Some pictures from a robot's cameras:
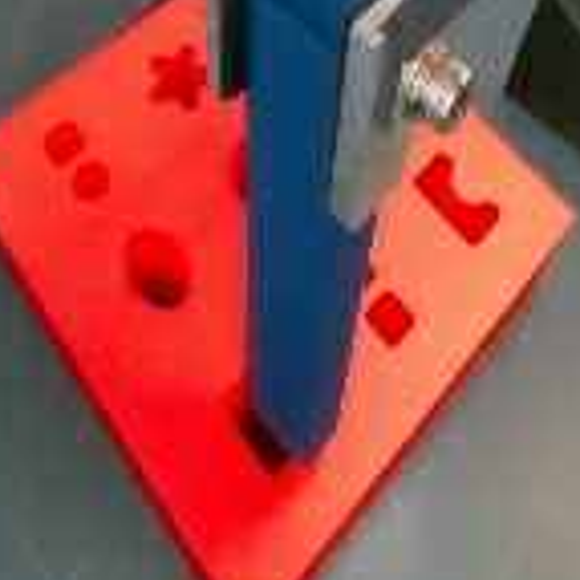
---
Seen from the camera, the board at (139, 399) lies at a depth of 27.6 cm.
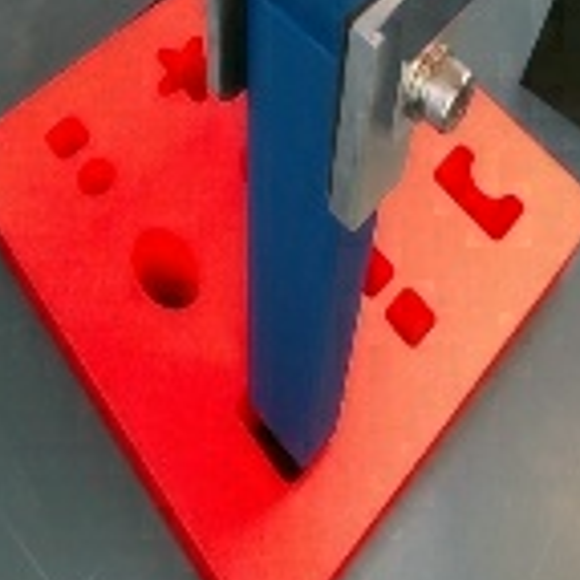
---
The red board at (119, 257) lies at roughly 28.8 cm from the camera.
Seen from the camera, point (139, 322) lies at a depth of 27.7 cm.
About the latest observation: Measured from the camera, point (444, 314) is 29.1 cm away.
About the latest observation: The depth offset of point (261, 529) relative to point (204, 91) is -11.2 cm.
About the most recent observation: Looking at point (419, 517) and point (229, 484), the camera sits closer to point (229, 484).
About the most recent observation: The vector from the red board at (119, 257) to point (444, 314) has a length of 14.9 cm.
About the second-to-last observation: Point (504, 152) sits 34.9 cm from the camera.
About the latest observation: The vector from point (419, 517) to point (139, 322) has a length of 14.7 cm.
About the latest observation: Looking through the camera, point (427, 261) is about 30.1 cm away.
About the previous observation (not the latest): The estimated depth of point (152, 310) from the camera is 29.3 cm.
